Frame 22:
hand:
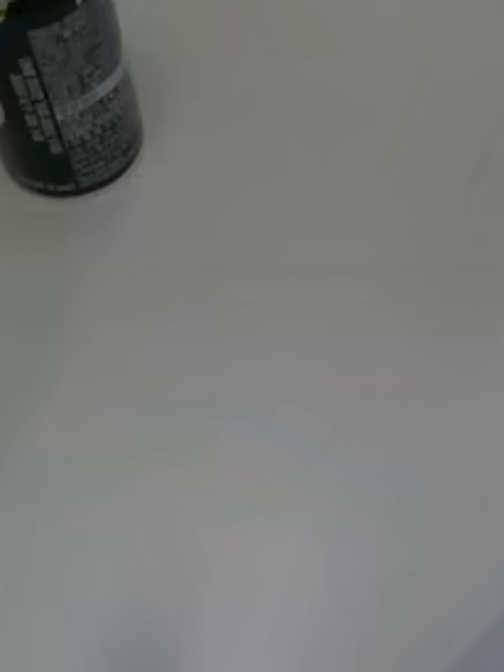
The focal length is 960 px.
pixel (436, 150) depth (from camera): 14 inches
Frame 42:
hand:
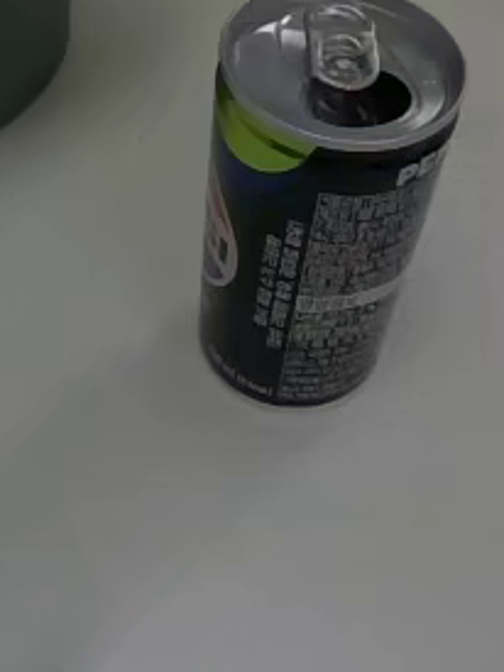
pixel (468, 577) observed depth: 10 inches
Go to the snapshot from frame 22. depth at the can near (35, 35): 10 inches
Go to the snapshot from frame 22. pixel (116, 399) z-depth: 12 inches
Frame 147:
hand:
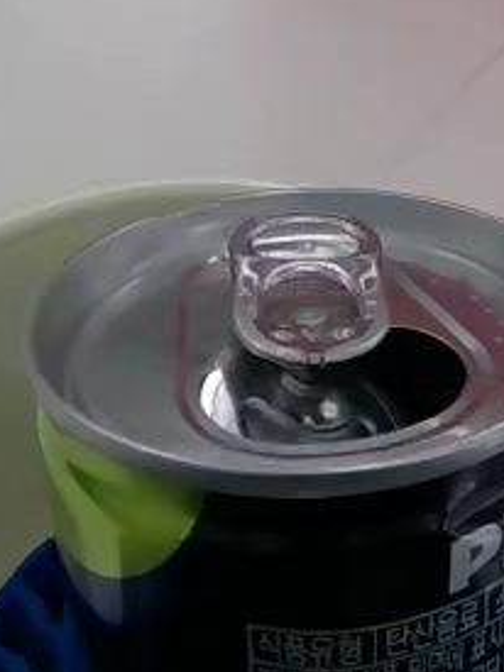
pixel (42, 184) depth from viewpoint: 19 inches
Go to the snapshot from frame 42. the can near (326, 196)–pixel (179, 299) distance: 4 inches
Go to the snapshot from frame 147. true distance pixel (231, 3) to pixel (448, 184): 7 inches
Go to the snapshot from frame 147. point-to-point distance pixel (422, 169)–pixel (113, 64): 7 inches
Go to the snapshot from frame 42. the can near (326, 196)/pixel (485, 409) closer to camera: the can near (326, 196)
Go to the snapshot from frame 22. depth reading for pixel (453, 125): 14 inches
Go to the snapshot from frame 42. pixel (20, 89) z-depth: 12 inches
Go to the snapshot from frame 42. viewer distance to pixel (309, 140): 7 inches
